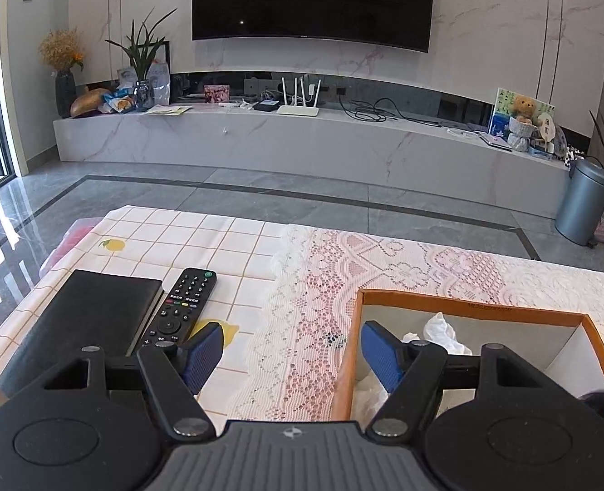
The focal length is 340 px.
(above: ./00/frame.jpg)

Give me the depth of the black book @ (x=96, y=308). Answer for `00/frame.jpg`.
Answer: approximately 0.32 metres
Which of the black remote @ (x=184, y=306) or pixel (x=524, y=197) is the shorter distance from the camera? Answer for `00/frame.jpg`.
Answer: the black remote @ (x=184, y=306)
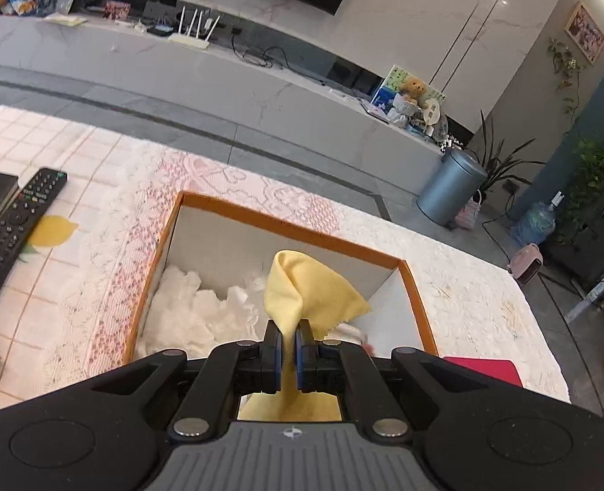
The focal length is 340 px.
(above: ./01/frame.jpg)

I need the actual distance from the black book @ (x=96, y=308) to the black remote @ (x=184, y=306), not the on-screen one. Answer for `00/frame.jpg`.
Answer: approximately 0.11 metres
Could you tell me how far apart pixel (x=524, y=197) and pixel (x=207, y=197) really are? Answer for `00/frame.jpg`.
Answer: approximately 1.56 metres
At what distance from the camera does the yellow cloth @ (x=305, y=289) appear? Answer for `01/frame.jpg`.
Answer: approximately 0.15 metres
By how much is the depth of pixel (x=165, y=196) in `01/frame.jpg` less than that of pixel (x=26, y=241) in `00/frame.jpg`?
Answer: 0.70 metres
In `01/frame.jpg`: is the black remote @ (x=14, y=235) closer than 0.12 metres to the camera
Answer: nope
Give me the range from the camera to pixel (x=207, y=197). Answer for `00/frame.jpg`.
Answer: approximately 1.41 metres
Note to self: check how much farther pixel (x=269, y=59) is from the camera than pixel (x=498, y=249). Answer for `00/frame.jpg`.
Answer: approximately 0.34 metres
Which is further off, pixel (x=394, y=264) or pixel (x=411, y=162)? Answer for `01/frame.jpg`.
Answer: pixel (x=411, y=162)
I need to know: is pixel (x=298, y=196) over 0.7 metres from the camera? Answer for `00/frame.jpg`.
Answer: yep
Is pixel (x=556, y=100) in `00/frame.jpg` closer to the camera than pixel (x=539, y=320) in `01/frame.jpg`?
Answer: yep
